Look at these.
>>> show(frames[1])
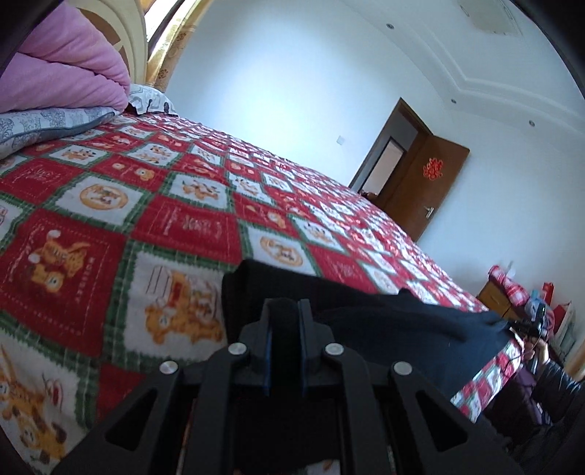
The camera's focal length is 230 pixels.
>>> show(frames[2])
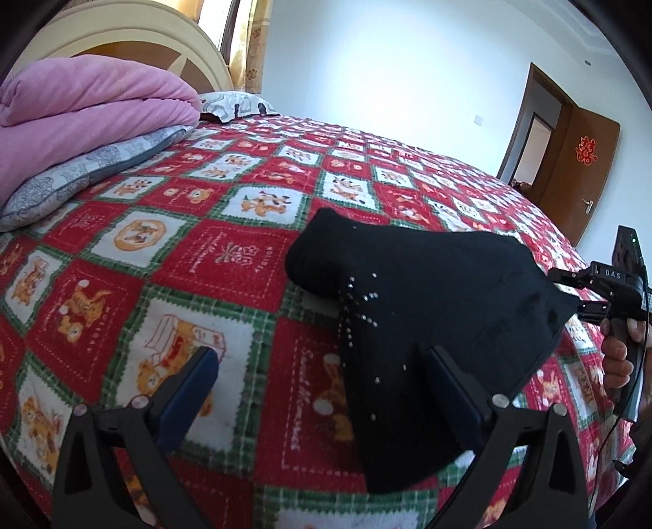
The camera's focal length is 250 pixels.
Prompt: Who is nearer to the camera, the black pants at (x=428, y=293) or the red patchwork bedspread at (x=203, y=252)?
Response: The black pants

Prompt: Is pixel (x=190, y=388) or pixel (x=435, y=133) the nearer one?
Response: Pixel (x=190, y=388)

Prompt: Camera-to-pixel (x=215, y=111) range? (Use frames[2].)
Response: 64.5cm

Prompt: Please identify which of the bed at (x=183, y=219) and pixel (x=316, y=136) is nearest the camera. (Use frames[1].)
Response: The bed at (x=183, y=219)

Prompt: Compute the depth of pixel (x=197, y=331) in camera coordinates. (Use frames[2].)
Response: 13.2cm

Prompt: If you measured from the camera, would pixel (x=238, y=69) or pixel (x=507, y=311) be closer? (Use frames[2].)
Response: Pixel (x=507, y=311)

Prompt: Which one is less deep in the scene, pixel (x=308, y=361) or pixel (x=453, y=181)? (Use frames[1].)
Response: Pixel (x=308, y=361)

